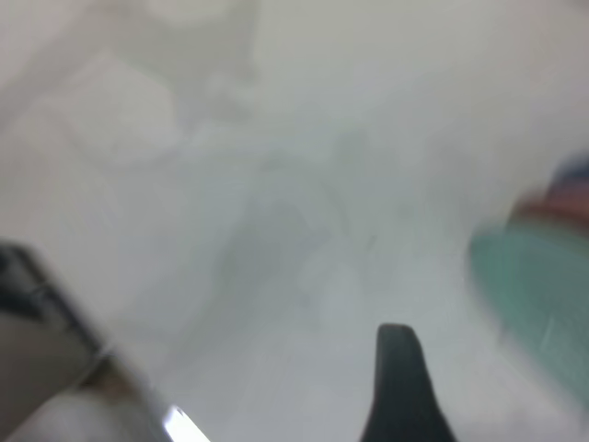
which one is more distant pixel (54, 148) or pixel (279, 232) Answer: pixel (54, 148)
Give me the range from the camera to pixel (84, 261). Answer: 55.2 cm
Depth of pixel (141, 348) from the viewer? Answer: 50.9 cm
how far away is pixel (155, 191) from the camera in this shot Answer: 56.1 cm
